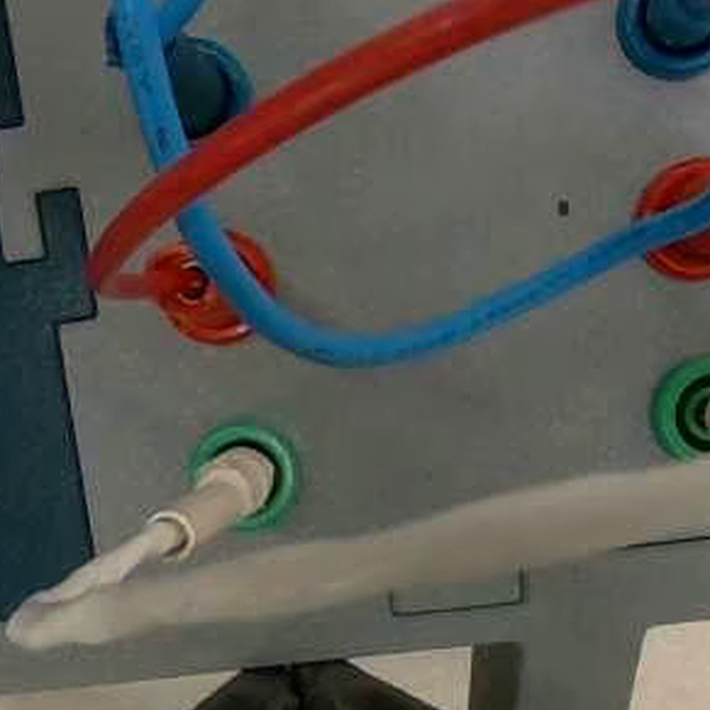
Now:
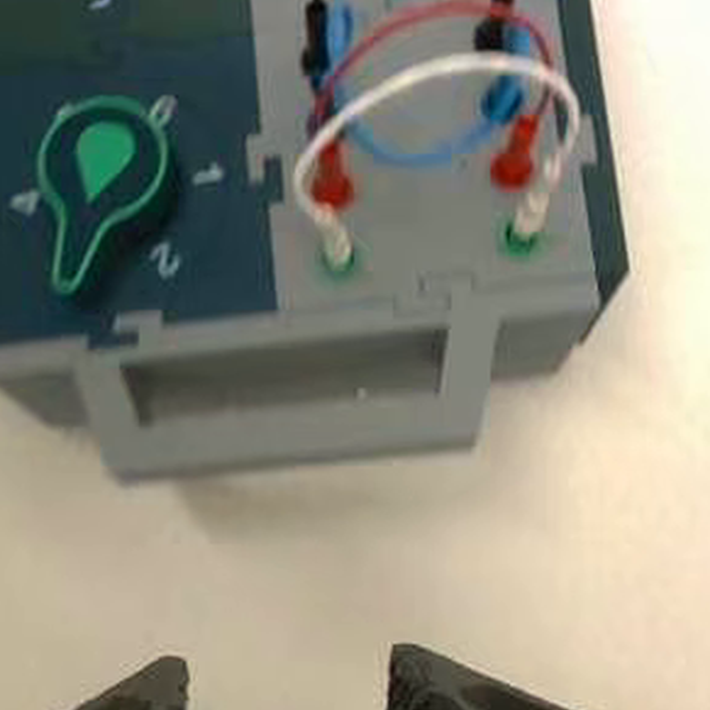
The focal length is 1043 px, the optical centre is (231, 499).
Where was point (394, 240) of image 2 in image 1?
[380, 422]
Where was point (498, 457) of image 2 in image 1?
hidden
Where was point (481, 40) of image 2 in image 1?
out of view
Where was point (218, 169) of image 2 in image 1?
out of view
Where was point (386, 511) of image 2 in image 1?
out of view
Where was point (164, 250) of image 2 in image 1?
out of view
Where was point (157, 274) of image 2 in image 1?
out of view
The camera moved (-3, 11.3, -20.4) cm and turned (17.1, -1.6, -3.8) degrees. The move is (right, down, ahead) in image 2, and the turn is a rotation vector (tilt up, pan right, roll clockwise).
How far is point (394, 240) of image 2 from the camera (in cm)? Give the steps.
Same point in image 1: (380, 422)
Lens distortion: small
With the camera's turn undone = (380, 422) rotated by (-17.1, 1.6, 3.8) degrees = (408, 749)
Shift in y = 749 − 240 = 509 px
Pixels from centre = 749 − 499 = 250 px
Depth = (focal length × move down − pixels from centre × move ahead) / shift = (1043 × 11.3 − 250 × (-20.4)) / 509 = (11785.9 − (-5100)) / 509 = 16885.9 / 509 = 33.2 cm
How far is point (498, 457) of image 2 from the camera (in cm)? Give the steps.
Same point in image 1: hidden, so can't triangulate
Depth ≈ 40.2 cm
